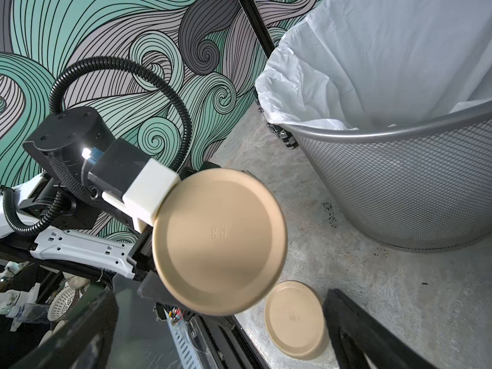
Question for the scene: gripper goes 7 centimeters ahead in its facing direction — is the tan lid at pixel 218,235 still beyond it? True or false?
false
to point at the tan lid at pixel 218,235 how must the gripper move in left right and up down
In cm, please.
right by 0.0 centimeters; up by 0.9 centimeters
